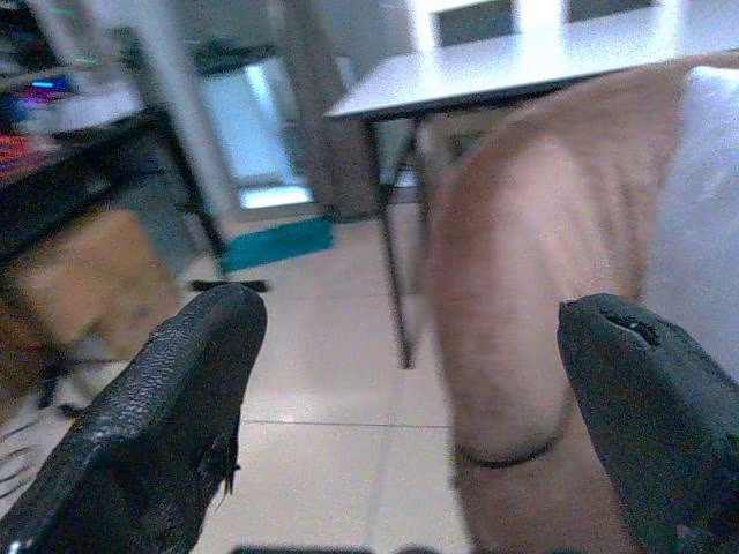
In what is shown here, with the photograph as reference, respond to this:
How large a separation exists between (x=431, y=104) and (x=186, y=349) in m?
0.86

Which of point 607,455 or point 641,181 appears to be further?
point 641,181

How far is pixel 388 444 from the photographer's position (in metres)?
1.06

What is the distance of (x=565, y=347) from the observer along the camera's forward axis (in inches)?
4.01

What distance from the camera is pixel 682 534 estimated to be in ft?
0.21

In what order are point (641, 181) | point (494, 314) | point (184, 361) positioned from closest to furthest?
point (184, 361) → point (494, 314) → point (641, 181)

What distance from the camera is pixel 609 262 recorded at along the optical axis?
656 mm

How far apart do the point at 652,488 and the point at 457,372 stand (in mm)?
459

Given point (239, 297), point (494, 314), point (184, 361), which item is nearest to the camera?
point (184, 361)

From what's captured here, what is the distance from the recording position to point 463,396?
0.53 m

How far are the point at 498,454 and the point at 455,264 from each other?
0.765ft

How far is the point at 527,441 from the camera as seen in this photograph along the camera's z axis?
0.56 meters

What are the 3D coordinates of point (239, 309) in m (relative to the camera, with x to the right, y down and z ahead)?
(-0.025, 0.006, 0.086)

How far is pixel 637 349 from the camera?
7.5cm

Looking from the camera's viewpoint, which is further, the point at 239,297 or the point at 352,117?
the point at 352,117

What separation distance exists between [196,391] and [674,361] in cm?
7.0

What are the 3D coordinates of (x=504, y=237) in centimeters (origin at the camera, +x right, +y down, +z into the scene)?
(14.8, -4.5, 55.8)

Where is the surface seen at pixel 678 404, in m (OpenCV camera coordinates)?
(0.042, 0.018, 0.066)

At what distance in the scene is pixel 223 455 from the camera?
77 millimetres

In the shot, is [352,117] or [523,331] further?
[352,117]

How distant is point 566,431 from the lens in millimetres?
602

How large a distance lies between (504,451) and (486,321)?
0.17 meters
